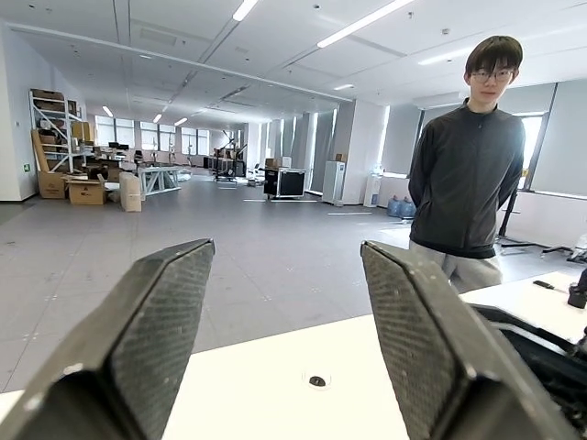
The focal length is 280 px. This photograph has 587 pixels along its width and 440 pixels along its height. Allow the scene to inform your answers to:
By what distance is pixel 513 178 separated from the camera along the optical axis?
3.844ft

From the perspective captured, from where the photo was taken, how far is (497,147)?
1.110 metres

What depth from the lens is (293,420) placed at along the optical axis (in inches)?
16.56

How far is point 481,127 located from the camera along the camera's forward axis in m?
1.116

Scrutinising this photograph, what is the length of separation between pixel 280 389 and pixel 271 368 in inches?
1.95

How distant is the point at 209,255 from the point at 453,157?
1.314m

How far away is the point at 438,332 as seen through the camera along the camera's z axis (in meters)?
0.055

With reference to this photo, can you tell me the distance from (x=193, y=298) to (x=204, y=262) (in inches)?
0.55

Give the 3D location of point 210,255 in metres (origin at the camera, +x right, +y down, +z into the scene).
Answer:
(-0.030, 0.007, 0.100)

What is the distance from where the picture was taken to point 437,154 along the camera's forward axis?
120.4 cm

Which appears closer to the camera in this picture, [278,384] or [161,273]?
[161,273]

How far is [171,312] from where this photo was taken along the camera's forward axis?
0.071m

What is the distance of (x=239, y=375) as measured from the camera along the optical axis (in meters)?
0.494

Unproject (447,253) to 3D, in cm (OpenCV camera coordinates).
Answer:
(69.5, 8.5, 126.0)

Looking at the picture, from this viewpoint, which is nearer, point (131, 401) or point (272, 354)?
point (131, 401)

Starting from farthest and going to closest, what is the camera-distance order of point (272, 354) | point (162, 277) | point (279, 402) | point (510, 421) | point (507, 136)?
1. point (507, 136)
2. point (272, 354)
3. point (279, 402)
4. point (162, 277)
5. point (510, 421)

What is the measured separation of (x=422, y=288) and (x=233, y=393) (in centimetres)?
48.4

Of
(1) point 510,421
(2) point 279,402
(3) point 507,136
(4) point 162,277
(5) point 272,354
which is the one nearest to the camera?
(1) point 510,421

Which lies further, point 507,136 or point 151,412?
point 507,136

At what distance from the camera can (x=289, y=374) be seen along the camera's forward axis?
1.662 ft

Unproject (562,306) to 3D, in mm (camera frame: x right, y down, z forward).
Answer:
(855, 229, 878)

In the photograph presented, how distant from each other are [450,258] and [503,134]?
1.775 feet

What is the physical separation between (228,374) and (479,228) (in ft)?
3.845
